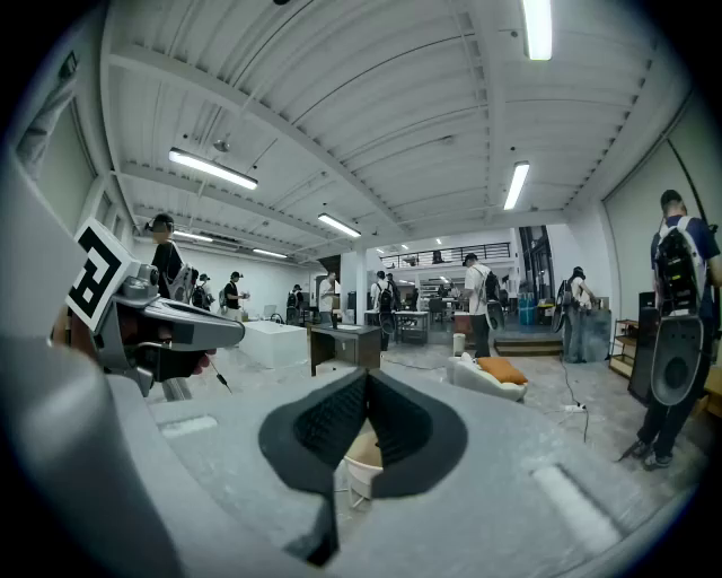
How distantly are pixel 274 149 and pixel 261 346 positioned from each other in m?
2.87

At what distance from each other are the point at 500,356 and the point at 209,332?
148.69 inches

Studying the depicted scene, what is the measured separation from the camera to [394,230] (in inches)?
166.49

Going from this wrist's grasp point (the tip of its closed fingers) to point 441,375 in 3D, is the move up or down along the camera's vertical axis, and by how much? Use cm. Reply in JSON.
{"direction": "down", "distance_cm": 124.9}

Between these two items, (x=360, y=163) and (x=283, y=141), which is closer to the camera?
(x=283, y=141)

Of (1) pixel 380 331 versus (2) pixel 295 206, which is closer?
(1) pixel 380 331

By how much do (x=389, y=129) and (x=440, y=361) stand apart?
132.62 inches

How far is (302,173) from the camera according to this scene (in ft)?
6.98

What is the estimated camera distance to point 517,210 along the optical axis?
8.888 ft

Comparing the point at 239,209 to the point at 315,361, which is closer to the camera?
the point at 315,361

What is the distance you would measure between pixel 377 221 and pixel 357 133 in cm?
228.0

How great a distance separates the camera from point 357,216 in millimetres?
3511

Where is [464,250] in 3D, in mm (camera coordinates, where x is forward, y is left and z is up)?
(5106, -3248, 1083)

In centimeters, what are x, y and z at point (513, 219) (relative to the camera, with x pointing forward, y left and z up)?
(285.0, -318.3, 136.1)

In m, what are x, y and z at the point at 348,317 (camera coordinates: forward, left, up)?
(4.661, 0.482, -0.967)

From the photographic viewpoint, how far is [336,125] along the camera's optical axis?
4.616 feet

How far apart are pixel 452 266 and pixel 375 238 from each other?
8.538ft

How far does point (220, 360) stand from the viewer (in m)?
2.33

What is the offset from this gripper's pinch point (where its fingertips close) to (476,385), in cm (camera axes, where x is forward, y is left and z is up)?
(116.7, -103.5, -89.6)

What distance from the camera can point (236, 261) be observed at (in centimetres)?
478.5

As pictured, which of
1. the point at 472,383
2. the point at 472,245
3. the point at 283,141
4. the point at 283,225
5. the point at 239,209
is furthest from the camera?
the point at 472,245

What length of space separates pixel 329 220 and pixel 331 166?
124.4cm

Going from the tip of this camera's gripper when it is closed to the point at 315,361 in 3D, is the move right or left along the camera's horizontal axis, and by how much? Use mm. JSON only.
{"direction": "left", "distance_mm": 660}

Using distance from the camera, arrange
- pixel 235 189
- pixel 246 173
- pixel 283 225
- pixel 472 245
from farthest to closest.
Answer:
pixel 472 245
pixel 283 225
pixel 235 189
pixel 246 173

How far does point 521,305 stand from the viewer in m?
3.80

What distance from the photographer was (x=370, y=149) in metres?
1.76

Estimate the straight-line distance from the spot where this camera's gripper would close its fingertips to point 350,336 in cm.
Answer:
173.7
